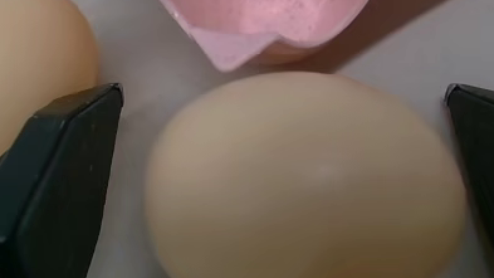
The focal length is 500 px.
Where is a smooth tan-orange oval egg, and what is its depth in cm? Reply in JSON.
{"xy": [307, 200], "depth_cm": 6.8}
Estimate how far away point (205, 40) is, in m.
0.083
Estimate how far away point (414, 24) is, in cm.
11.4
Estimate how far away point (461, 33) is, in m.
0.111
